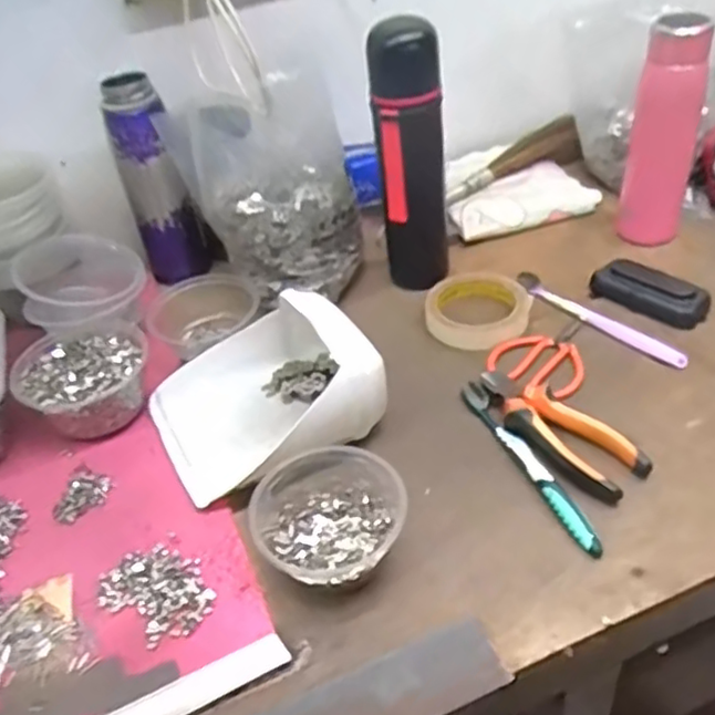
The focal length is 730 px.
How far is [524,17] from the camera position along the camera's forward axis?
1008 mm

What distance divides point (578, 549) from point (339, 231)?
1.211 feet

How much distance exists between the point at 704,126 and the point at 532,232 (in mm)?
227

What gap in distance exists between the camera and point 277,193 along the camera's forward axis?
0.724 meters

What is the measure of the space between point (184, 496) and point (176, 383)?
0.120m

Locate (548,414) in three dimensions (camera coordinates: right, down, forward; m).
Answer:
(0.152, 0.045, 0.578)

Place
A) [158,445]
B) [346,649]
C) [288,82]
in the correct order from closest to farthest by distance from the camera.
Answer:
[346,649] → [158,445] → [288,82]

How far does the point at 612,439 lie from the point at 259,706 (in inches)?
12.52

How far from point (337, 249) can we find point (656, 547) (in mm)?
395

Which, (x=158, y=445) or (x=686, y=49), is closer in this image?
(x=158, y=445)

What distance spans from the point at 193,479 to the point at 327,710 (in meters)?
0.204

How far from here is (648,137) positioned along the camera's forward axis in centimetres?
70.8

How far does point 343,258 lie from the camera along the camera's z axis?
28.44 inches

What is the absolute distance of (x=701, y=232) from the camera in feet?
2.561

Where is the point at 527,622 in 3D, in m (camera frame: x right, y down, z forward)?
(0.111, 0.173, 0.474)

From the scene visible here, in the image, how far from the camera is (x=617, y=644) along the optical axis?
19.04 inches

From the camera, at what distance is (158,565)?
1.691 ft

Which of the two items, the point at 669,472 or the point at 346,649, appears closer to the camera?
the point at 346,649

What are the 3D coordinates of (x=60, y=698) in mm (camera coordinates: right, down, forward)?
(-187, 214, 455)

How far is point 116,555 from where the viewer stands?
52.9 centimetres

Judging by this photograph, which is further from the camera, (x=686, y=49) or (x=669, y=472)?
(x=686, y=49)

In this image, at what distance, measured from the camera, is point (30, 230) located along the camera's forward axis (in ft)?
2.252

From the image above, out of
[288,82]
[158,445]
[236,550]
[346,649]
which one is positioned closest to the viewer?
[346,649]
